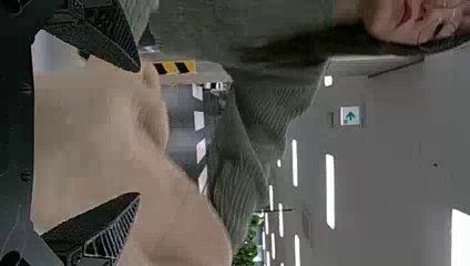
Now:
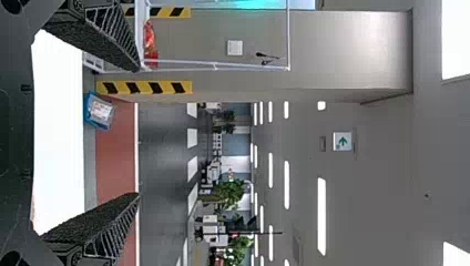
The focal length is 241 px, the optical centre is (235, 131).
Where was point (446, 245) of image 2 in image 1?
[455, 213]
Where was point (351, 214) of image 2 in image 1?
[360, 188]
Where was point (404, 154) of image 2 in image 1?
[413, 125]
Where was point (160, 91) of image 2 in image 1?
[164, 72]
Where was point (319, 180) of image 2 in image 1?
[327, 156]
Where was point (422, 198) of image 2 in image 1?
[431, 168]
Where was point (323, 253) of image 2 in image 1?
[332, 226]
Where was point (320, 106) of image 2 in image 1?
[328, 82]
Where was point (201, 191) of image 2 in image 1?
[210, 172]
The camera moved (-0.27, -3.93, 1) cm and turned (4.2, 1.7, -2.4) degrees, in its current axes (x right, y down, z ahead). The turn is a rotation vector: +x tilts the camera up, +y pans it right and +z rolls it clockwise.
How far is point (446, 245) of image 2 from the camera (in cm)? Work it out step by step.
Same point in image 1: (455, 213)
Lens distortion: small
Without the rotation = (455, 213) rotated by (-4.2, -1.7, 2.4) degrees = (444, 240)
Parallax in y = 240 − 245 = -5 px, too small to triangulate
Depth ≈ 175.1 cm
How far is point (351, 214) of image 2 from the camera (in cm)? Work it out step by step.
Same point in image 1: (360, 188)
Lens distortion: small
Without the rotation = (360, 188) rotated by (-4.2, -1.7, 2.4) degrees = (351, 211)
Parallax in y = 211 − 214 = -3 px, too small to triangulate
Depth ≈ 307.7 cm
